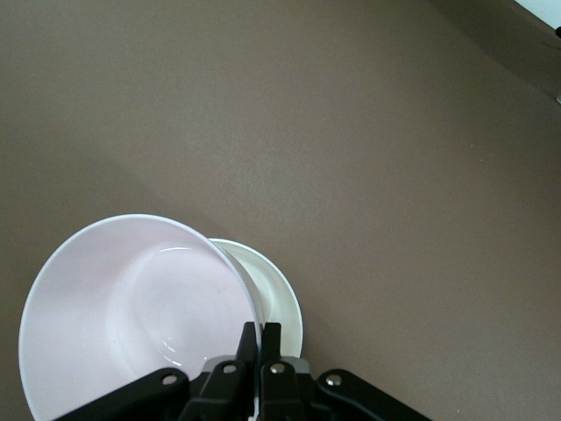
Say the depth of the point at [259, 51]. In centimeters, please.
27.4 centimetres.
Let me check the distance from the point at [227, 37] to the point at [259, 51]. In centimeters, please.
2.8 centimetres.
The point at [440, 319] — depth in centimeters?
26.6 centimetres.
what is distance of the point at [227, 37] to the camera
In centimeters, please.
27.4 centimetres.
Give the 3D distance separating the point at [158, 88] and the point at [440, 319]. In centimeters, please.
28.8 centimetres.
